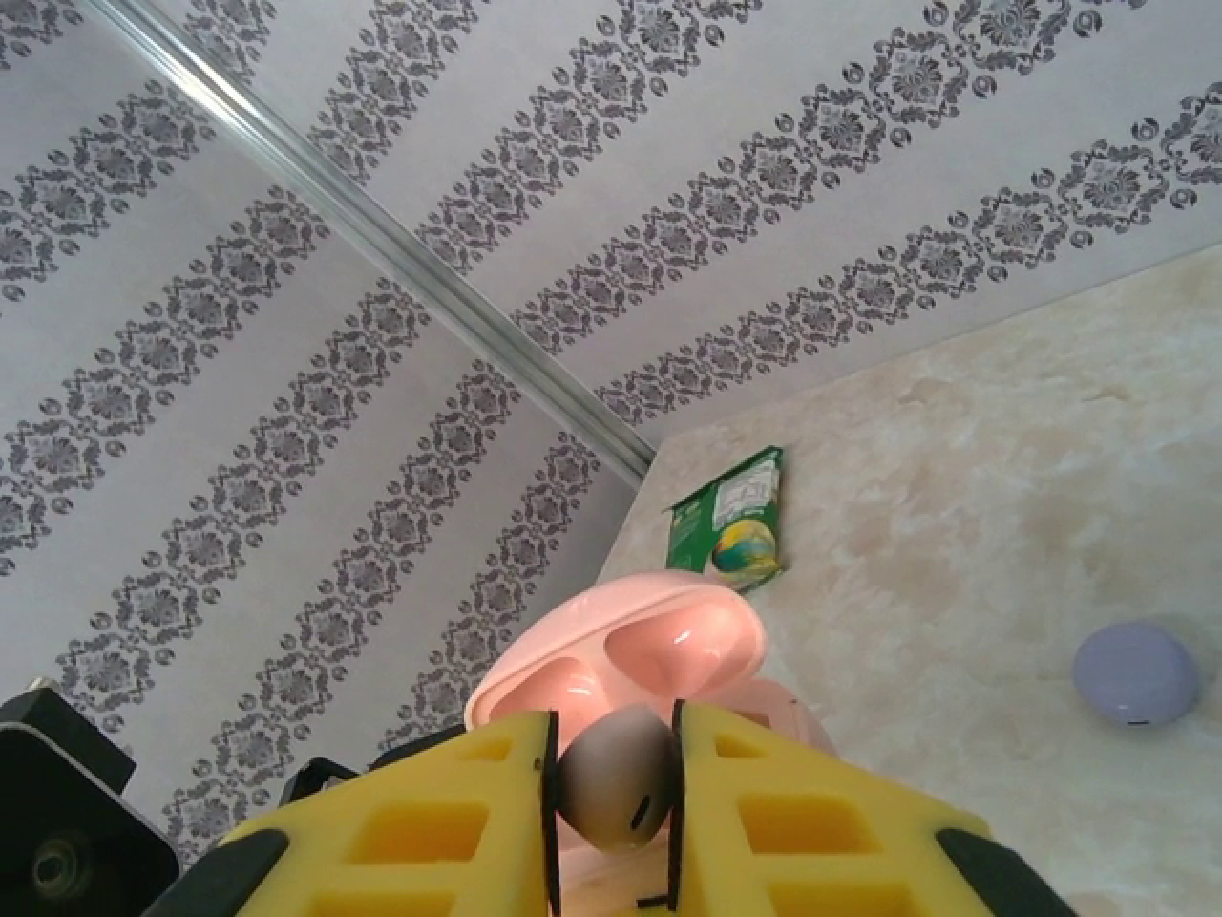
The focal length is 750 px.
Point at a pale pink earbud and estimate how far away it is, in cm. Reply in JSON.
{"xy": [615, 780], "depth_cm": 8.5}
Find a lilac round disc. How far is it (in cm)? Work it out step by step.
Position in the image: (1137, 673)
Edges: (1134, 622), (1139, 725)
Apparent span = sqrt((1139 - 1134)**2 + (725 - 622)**2) = 103 px
True span ~ 4.8 cm
Depth = focal length * true span / apparent span = 750 * 4.8 / 103 = 35.0 cm
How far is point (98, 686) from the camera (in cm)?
59.2
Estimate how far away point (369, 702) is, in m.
0.715
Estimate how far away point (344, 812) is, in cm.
6.7
